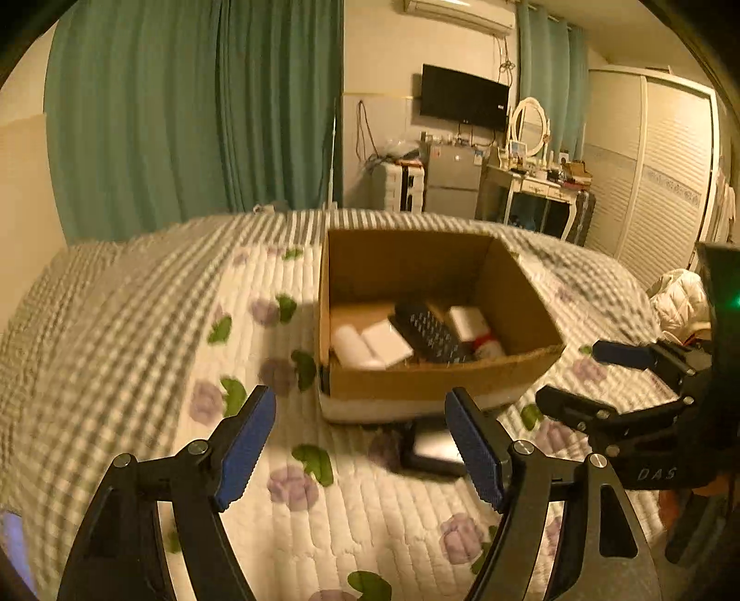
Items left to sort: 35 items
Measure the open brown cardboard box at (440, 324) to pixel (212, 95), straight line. 88 inches or so.
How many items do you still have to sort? 35 items
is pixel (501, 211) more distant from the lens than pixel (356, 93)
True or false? True
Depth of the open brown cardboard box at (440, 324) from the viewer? About 13 inches from the camera.
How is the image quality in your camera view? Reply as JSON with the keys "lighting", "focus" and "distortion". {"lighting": "indoor, somewhat dim and warm", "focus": "slightly soft", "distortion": "wide-angle, with dark rounded corners"}
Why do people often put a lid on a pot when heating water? A lid keeps heat in, so the water boils sooner.
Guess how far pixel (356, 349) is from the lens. Its depth is about 12 inches.
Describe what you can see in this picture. An open cardboard box holding a few small items sits on a floral quilted bed cover in a bedroom, with black gripper jaws in the foreground and curtains, a screen and a wardrobe behind.
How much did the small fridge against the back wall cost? I can't tell its price from a photo.
